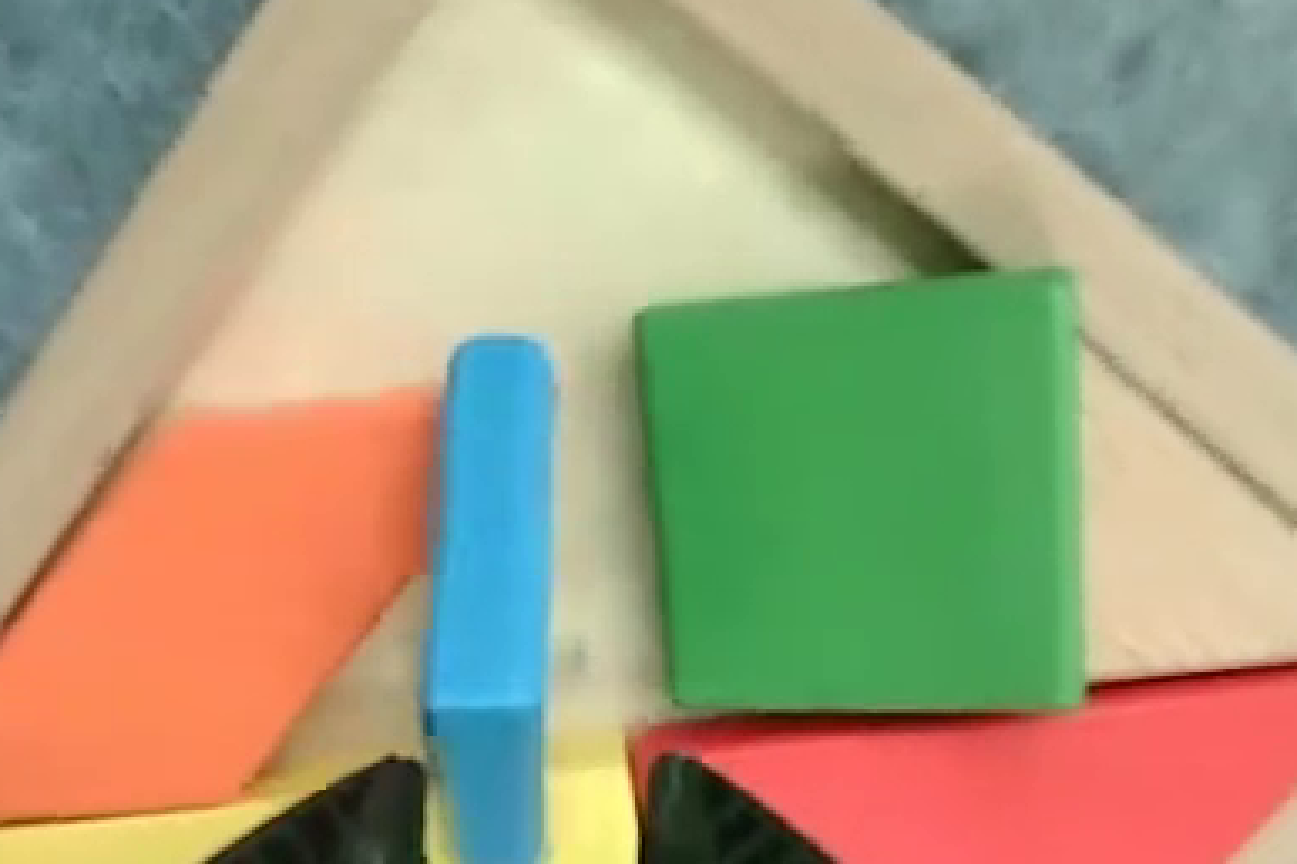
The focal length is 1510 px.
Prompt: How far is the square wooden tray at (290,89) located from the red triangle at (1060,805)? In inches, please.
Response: 3.6 inches

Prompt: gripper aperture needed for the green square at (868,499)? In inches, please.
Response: About 1.4 inches.

